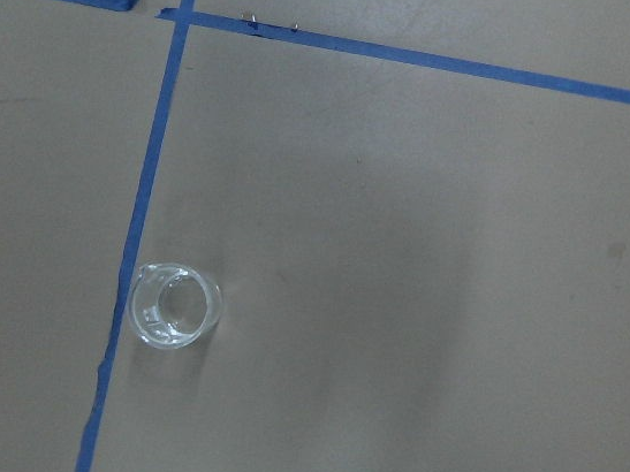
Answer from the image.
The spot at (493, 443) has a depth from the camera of 0.36 m.
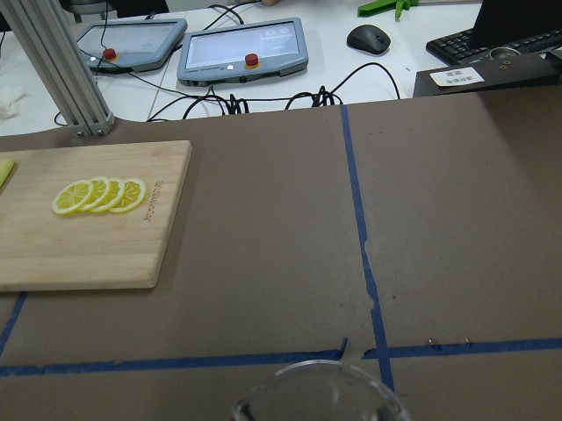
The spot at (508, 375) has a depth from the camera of 0.36 m.
